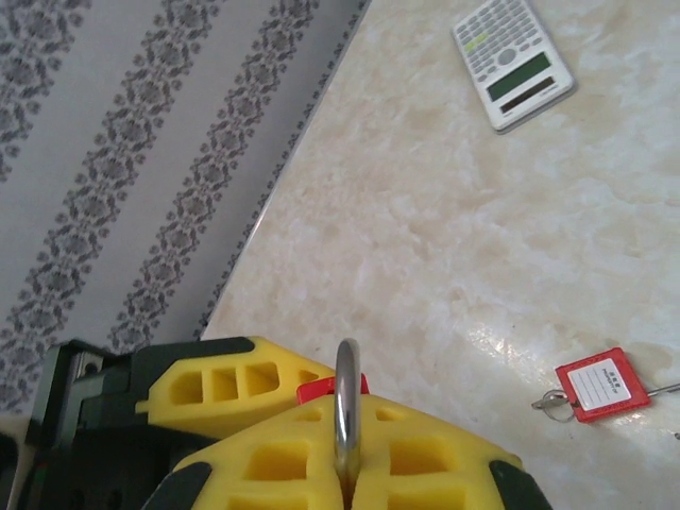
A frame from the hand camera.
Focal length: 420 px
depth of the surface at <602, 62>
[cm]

37.0

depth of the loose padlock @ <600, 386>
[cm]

27.9

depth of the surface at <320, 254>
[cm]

54.1

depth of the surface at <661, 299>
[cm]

28.9

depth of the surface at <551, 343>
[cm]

32.6

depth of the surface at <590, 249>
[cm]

32.9

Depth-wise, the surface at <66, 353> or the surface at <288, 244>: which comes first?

surface at <66, 353>

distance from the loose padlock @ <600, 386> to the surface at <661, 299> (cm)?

7.6

